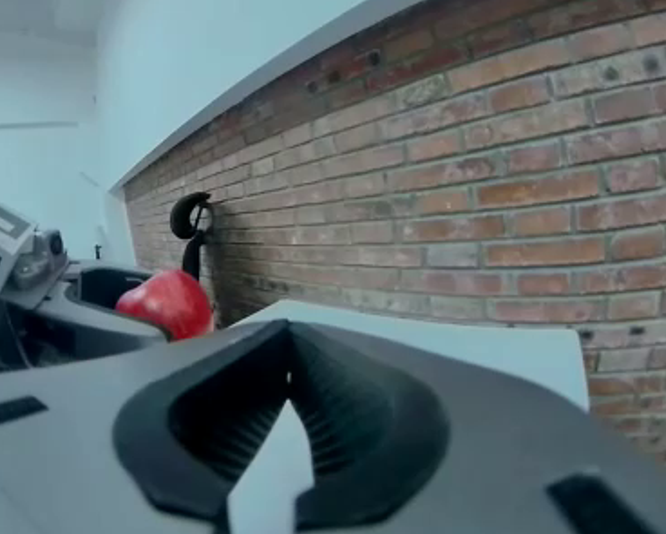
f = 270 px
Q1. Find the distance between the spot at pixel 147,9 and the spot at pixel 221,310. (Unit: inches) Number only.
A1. 60.9

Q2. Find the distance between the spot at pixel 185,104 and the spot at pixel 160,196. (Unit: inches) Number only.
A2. 33.2

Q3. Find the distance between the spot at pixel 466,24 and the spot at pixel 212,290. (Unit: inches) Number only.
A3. 52.5

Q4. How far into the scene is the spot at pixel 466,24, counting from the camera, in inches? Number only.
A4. 14.5

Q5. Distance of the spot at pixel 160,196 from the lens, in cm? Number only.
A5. 140.0

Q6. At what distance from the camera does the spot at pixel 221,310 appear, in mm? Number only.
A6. 1233

